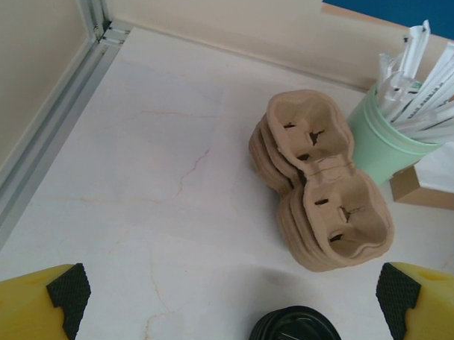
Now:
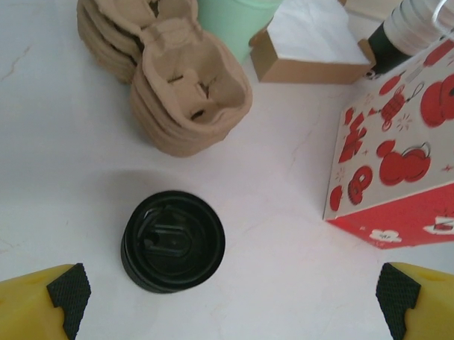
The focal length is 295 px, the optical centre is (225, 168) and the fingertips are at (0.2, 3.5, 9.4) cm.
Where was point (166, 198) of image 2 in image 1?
[300, 313]
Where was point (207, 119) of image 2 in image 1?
[349, 251]
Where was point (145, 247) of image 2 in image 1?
out of view
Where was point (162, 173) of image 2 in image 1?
[292, 277]
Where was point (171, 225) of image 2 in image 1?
[295, 337]
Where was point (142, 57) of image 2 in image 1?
[303, 189]
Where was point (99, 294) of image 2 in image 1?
out of view
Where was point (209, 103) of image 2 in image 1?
[348, 227]
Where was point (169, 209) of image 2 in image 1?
[298, 321]
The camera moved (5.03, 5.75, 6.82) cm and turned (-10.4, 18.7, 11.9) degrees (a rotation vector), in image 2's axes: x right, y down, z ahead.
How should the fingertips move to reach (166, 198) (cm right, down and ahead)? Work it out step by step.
Same point in image 1: (300, 313)
Lens distortion: small
Corrected for the turn = (300, 313) rotated by (10.4, -18.7, -11.9) degrees = (221, 240)
Disparity in x = 221 - 166 = 55 px
Pixels from centre = 221 - 225 = -4 px
Depth = (focal length * move right - pixels from centre * move ahead) / disparity = (295 * 5.03 - (-4) * 6.82) / 55 = (1483.85 - (-27.28)) / 55 = 1511.13 / 55 = 27.5 cm
Right of the camera = (x - centre x) * depth / focal length = (166 - 225) * 27.5 / 295 = -5.5 cm
Down from the camera = (y - centre y) * depth / focal length = (198 - 168) * 27.5 / 295 = 2.8 cm
From the fingertips = (right, down, depth) - fingertips = (-5.5, 2.8, 27.5) - (0.2, 3.5, 9.4) = (-5.7, -0.7, 18.1) cm
Between the fingers? no
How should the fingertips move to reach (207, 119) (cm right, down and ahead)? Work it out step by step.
Same point in image 1: (349, 251)
Lens distortion: small
Corrected for the turn = (349, 251) rotated by (10.4, -18.7, -11.9) degrees = (252, 176)
Disparity in y = 176 - 119 = 57 px
Pixels from centre = 176 - 168 = 8 px
Depth = (focal length * move down - pixels from centre * move ahead) / disparity = (295 * 5.75 - 8 * 6.82) / 57 = (1696.25 - 54.56) / 57 = 1641.69 / 57 = 28.8 cm
Right of the camera = (x - centre x) * depth / focal length = (207 - 225) * 28.8 / 295 = -1.8 cm
Down from the camera = (y - centre y) * depth / focal length = (119 - 168) * 28.8 / 295 = -4.8 cm
From the fingertips = (right, down, depth) - fingertips = (-1.8, -4.8, 28.8) - (0.2, 3.5, 9.4) = (-2.0, -8.3, 19.4) cm
Between the fingers? no
